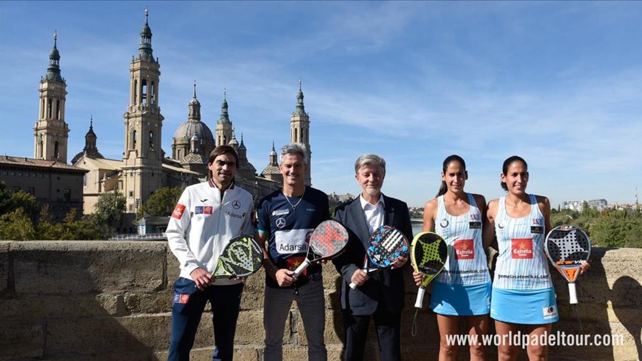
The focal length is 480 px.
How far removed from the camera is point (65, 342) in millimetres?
4055

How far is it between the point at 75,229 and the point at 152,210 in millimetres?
24107

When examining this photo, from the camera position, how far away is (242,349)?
14.3 ft

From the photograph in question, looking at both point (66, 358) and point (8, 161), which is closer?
point (66, 358)

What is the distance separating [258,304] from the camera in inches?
173

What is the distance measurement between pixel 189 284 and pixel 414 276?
1631 millimetres

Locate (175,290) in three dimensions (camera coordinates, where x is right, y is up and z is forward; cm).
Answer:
(-106, -80, 352)

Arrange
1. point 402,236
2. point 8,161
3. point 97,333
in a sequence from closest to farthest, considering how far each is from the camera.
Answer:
point 402,236 < point 97,333 < point 8,161

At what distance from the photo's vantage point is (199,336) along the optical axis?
4316mm

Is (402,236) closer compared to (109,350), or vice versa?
(402,236)

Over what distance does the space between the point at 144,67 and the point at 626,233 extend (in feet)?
232

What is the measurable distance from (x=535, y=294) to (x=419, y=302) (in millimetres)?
839

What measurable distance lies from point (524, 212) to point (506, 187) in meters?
0.27

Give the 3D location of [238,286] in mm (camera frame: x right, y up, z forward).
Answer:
(-612, -784, 3584)

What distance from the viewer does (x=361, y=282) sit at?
11.4ft

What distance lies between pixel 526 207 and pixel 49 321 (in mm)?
3944

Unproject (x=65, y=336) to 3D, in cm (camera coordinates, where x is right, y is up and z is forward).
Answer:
(-214, -131, 405)

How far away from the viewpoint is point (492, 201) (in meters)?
3.80

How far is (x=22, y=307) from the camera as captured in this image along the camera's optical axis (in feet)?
13.0

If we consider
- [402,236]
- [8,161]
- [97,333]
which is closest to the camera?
[402,236]

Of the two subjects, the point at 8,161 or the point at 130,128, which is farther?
the point at 130,128

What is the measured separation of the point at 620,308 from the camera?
13.2 feet

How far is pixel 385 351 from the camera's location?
358cm
